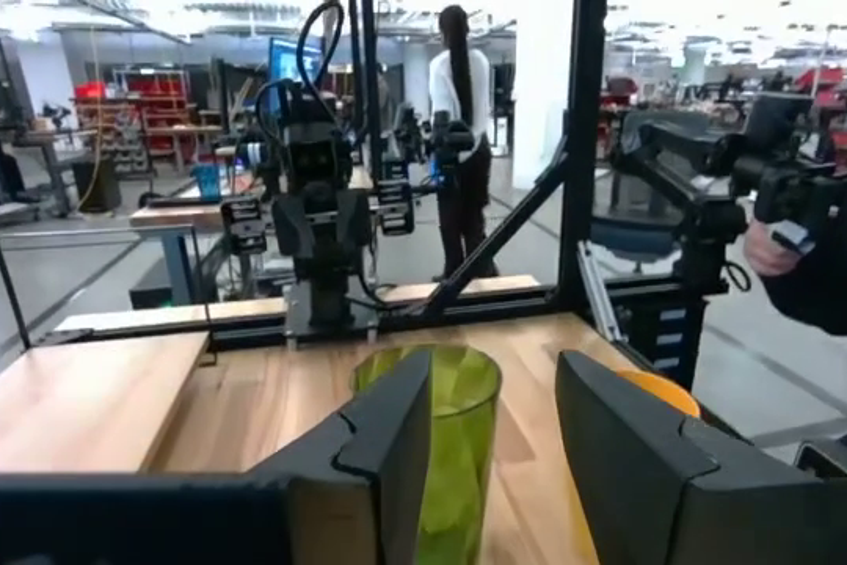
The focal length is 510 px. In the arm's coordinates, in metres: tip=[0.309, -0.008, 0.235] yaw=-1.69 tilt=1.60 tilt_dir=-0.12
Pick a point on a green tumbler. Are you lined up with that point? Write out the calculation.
Green tumbler: pixel (465, 369)
Where the gripper would land if lowered straight down: below the picture
Gap right in the picture ≈ -0.009 m
Gap up in the picture ≈ 0.203 m
Picture right, in the arm's axes = (cos(yaw), sin(yaw)) = (cos(-1.69), sin(-1.69)) = (-0.119, -0.993)
Picture up, in the arm's axes = (-sin(yaw), cos(yaw)) = (0.993, -0.119)
Move = gap right · picture right + gap up · picture up = -0.009 · (-0.119, -0.993) + 0.203 · (0.993, -0.119) = (0.203, -0.015) m
Goal = tip + move = (0.309, -0.008) + (0.203, -0.015) = (0.512, -0.023) m
Distance to move = √(0.203² + (-0.015)²) = 0.204 m
Lined up (within 0.02 m)? 0.204 ≥ 0.02, so no
